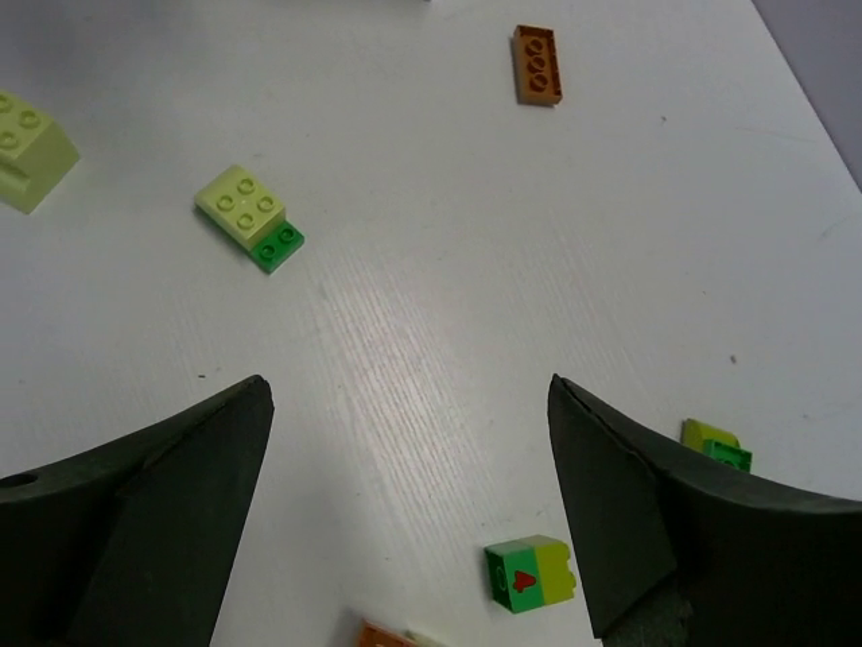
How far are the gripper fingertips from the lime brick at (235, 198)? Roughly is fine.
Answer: 217 millimeters
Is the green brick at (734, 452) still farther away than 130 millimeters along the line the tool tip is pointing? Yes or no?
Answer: No
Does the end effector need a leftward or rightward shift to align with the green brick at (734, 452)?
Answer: Right
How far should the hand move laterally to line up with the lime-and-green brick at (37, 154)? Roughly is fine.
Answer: Left: 215 millimeters
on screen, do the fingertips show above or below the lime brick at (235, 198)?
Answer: Below
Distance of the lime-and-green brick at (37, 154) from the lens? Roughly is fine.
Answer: 291 millimeters
